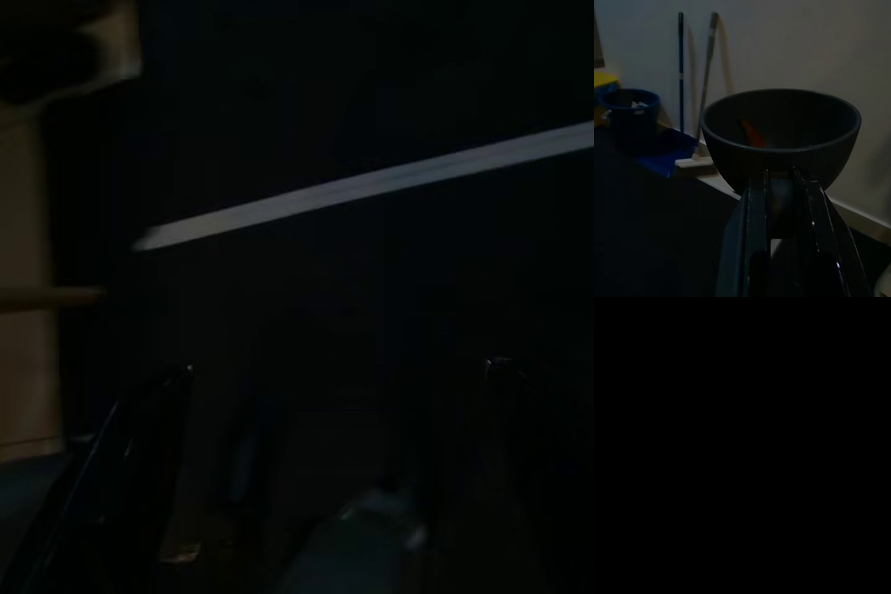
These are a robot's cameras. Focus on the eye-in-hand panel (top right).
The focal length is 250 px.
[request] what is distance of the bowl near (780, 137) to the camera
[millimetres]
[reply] The camera is 191 mm from the bowl near (780, 137).
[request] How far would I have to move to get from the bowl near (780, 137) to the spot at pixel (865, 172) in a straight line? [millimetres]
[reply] It's about 842 mm.
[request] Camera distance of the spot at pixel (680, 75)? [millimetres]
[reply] Approximately 1176 mm.
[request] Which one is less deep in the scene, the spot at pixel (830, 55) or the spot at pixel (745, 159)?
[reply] The nearer one is the spot at pixel (745, 159).
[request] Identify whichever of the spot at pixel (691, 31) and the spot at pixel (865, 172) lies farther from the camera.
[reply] The spot at pixel (691, 31) is the more distant one.
